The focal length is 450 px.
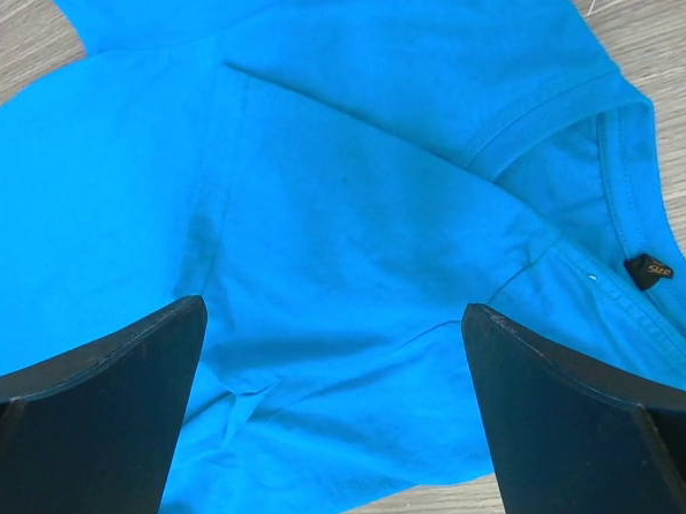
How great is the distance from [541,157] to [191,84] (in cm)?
18.8

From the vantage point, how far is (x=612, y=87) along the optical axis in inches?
7.77

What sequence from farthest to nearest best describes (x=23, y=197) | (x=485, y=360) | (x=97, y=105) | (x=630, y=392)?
(x=23, y=197)
(x=97, y=105)
(x=485, y=360)
(x=630, y=392)

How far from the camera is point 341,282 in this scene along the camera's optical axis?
254 mm

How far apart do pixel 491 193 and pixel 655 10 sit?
0.10 metres

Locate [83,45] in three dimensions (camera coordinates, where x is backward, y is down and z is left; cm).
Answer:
(-26.0, -12.4, 15.2)

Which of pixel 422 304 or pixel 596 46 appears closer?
pixel 596 46

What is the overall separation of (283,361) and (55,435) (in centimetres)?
20.5

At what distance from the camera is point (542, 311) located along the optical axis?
0.751 feet

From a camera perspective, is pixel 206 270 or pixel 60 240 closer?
pixel 206 270

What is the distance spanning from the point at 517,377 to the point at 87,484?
9.1 centimetres

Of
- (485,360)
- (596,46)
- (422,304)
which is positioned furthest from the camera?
(422,304)

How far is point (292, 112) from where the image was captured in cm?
24.0

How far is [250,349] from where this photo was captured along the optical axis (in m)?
0.28

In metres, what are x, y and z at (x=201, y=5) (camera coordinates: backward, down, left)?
(-0.238, -0.134, 0.076)

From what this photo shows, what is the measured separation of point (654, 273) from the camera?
0.21m

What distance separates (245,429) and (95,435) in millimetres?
225

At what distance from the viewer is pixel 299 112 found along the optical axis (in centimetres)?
23.9

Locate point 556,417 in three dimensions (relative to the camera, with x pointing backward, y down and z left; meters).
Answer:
(-0.086, 0.031, -0.041)

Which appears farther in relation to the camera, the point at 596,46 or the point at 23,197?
the point at 23,197

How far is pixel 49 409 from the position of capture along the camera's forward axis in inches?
2.76

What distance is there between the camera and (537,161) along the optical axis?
0.22 m

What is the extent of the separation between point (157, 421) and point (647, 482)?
10.2 centimetres
